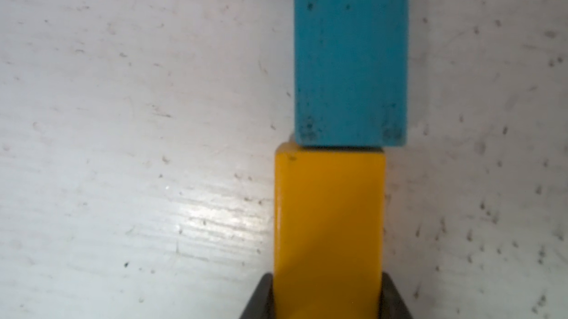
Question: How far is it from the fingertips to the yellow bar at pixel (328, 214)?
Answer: 2.9cm

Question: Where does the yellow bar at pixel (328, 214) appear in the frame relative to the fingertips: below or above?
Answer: above

